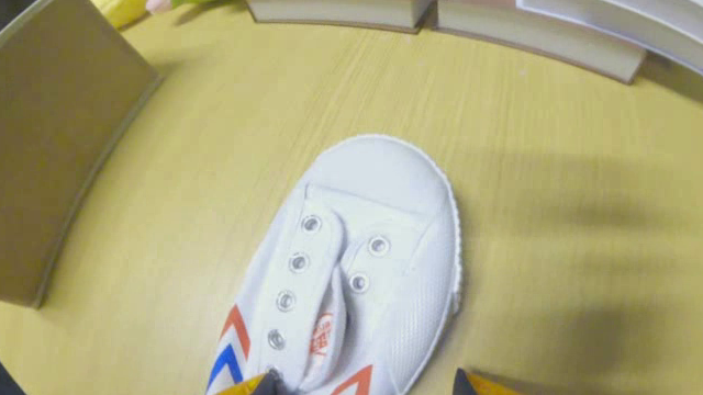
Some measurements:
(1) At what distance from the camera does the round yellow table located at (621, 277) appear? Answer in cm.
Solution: around 16.3 centimeters
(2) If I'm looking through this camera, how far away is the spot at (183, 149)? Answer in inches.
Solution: around 9.9 inches
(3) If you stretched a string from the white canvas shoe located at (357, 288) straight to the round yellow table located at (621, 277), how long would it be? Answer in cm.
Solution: around 15.6 centimeters
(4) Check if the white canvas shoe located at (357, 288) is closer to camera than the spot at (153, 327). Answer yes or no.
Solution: yes
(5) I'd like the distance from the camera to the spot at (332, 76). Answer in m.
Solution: around 0.257 meters
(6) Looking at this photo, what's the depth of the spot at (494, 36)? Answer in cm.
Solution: around 24.8 centimeters
